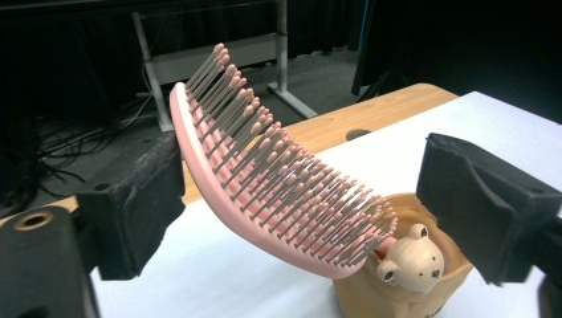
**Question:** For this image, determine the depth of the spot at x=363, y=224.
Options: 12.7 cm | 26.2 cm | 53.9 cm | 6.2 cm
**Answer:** 12.7 cm

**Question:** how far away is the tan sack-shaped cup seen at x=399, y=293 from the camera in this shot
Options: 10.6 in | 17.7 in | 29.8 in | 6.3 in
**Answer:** 6.3 in

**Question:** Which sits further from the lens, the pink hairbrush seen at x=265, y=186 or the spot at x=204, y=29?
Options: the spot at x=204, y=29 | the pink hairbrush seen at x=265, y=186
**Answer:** the spot at x=204, y=29

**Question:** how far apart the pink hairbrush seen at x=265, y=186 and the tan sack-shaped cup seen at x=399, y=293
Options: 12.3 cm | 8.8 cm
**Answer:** 12.3 cm

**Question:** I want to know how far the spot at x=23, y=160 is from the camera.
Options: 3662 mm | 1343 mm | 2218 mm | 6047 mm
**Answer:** 1343 mm

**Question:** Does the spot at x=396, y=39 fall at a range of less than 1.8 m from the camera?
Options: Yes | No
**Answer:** Yes

